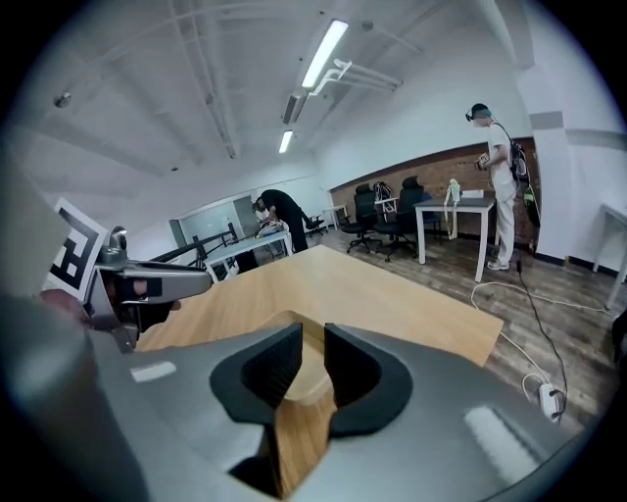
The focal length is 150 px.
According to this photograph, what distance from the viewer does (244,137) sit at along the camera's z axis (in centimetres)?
313.0

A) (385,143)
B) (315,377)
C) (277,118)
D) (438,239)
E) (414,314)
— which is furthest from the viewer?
(277,118)

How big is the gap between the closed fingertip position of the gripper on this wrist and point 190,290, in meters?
0.133

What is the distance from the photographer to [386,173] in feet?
8.853

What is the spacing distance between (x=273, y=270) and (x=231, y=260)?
323.4 centimetres

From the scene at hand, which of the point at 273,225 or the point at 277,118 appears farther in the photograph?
the point at 277,118

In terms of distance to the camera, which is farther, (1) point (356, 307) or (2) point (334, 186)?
(2) point (334, 186)

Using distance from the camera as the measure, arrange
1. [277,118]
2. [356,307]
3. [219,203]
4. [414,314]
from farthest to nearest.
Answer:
[219,203]
[277,118]
[356,307]
[414,314]

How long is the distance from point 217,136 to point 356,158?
3477 mm

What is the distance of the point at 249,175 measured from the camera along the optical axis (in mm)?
4279

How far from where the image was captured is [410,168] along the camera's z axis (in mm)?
2171

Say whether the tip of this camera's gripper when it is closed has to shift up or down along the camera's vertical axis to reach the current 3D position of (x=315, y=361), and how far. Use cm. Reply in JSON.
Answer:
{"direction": "down", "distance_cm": 11.8}

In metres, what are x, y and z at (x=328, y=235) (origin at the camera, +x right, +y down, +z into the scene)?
(0.424, -0.453, 4.222)

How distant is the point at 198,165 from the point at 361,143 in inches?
186.21

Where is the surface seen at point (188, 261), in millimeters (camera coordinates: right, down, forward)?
(-3496, 273, 3390)

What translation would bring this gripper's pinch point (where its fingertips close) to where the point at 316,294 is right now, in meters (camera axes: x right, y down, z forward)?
(0.015, 0.060, 0.269)

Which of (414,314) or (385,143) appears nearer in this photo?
(414,314)

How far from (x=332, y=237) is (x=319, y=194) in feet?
7.291

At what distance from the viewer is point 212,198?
404.8 centimetres

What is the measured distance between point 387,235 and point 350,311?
286.9 centimetres

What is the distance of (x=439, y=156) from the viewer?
5.325 feet

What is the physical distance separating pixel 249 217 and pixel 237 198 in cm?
90.4

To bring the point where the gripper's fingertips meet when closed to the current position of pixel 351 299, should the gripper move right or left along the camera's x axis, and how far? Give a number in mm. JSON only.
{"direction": "right", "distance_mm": 91}

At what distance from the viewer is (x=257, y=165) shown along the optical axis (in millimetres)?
4267

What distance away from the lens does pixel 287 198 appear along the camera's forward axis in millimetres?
2102

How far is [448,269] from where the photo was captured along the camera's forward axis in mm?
1298

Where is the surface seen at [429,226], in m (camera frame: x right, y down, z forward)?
(2.086, -0.443, 2.251)
